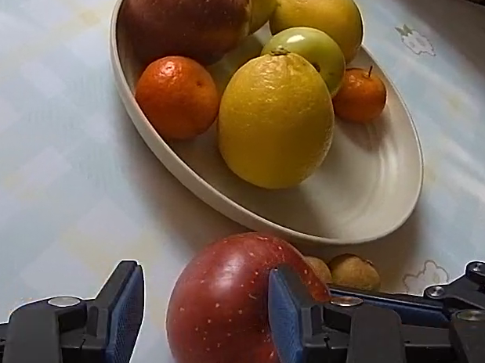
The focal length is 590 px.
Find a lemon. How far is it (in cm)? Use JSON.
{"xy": [276, 121], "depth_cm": 25.0}
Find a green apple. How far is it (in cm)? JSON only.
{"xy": [307, 37], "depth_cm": 30.5}
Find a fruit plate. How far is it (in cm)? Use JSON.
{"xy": [368, 181], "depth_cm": 33.0}
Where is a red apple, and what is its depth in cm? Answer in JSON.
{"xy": [215, 316], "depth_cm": 16.8}
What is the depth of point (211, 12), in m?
0.270
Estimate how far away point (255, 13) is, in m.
0.333
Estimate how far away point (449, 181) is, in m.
0.382
